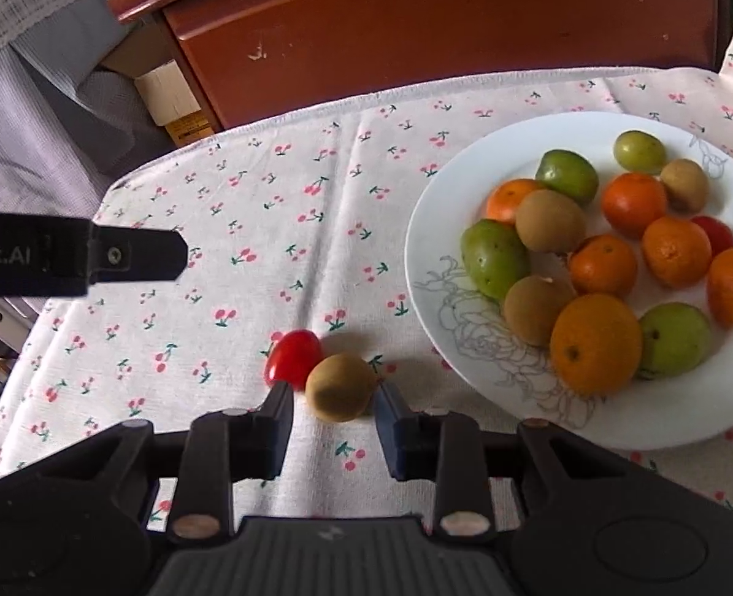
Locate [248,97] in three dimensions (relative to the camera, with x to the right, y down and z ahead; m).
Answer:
(-0.095, -0.164, 0.336)

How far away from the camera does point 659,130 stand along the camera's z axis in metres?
0.219

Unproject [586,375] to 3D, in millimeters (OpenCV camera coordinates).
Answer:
(73, 26, 137)

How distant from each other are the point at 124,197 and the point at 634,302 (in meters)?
0.404

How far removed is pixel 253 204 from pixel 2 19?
0.422 m

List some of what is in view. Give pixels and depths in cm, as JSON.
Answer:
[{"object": "red cherry tomato", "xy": [294, 358], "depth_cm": 19.3}, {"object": "loose kiwi", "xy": [339, 387], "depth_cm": 15.1}]

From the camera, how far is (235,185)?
32.1 cm

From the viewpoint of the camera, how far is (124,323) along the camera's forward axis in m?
0.260

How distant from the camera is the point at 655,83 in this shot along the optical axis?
26.3 cm

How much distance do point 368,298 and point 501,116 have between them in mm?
167

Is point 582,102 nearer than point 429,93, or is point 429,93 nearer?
point 582,102

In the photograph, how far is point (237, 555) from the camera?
0.164ft

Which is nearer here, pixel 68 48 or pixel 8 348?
pixel 68 48

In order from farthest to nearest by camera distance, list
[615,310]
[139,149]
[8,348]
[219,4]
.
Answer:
[8,348] > [139,149] > [219,4] > [615,310]

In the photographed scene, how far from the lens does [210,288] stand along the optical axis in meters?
0.259

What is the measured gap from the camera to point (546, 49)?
283 mm

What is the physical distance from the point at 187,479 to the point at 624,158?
24.7 centimetres

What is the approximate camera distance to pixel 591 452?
74mm
